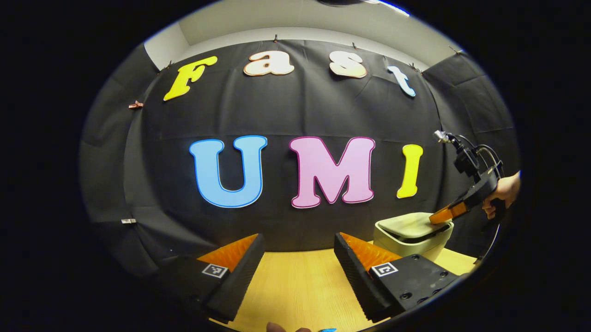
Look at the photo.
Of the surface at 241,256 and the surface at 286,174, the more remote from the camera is the surface at 286,174.
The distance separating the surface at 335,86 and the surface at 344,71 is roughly 15.4 cm.
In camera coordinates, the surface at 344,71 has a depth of 57.4 cm.
